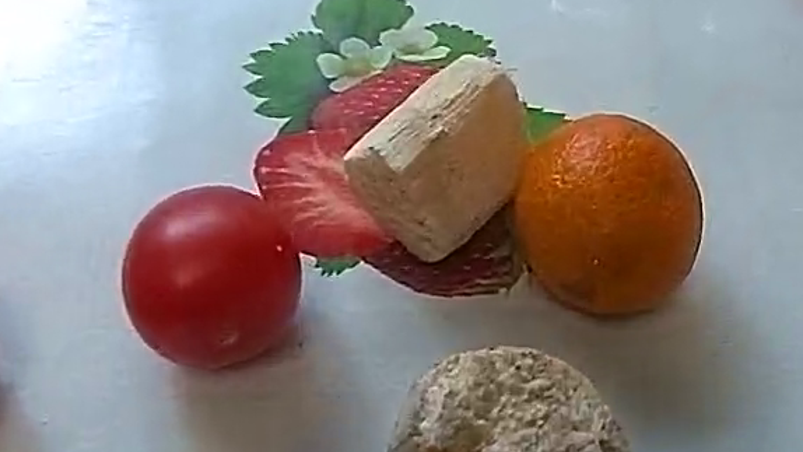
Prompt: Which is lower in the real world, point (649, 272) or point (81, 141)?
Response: point (81, 141)

